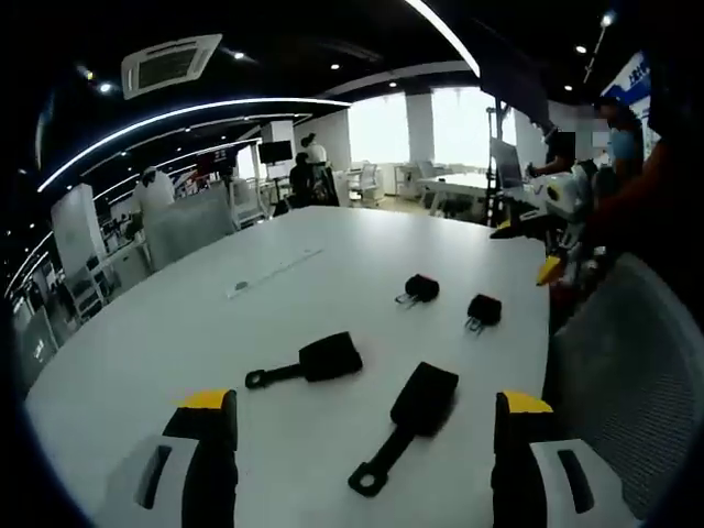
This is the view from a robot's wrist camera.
The camera sees the spot at pixel (431,469) at a depth of 0.16 meters.
Of the spot at pixel (546,340) and the spot at pixel (427,288), the one farther from the camera is the spot at pixel (427,288).
Seen from the camera, the spot at pixel (541,283) lies at a depth of 0.27 meters.
The actual distance between the spot at pixel (431,469) and the spot at pixel (298,461) is close to 0.13 meters.
Looking through the camera, the spot at pixel (399,110) is about 3.71 meters away.
Looking at the spot at pixel (298,461) and the spot at pixel (226,257), the one further back is the spot at pixel (226,257).
